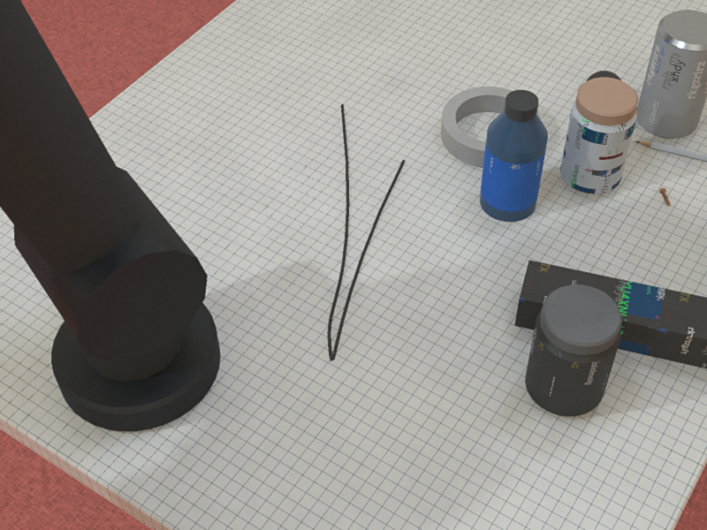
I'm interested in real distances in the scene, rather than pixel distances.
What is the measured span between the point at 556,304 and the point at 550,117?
0.361 m

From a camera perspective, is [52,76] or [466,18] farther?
[466,18]

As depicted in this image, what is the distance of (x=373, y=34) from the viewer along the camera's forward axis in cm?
121.5

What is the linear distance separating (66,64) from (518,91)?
1662 millimetres

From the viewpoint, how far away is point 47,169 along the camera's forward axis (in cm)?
65.0

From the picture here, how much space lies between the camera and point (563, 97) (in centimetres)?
113.3

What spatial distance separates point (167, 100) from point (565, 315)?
552mm

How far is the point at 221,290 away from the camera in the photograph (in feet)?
3.142

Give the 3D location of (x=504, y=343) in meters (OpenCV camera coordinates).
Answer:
(0.135, 0.070, 0.912)

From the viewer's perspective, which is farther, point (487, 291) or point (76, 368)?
point (487, 291)

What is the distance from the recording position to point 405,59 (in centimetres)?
118.2

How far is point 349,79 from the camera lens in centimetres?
116.0

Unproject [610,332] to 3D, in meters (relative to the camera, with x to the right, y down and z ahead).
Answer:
(0.199, 0.052, 0.790)

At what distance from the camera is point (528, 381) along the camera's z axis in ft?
2.827

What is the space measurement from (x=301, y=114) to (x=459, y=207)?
21.8cm

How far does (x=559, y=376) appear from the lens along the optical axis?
81.6 centimetres

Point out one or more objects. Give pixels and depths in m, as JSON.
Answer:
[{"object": "can", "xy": [675, 76], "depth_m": 1.023}, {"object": "bottle", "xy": [513, 159], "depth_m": 0.947}, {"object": "jar", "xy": [573, 350], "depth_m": 0.790}]

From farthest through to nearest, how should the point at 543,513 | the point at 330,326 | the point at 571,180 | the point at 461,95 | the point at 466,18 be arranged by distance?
the point at 466,18
the point at 461,95
the point at 571,180
the point at 330,326
the point at 543,513
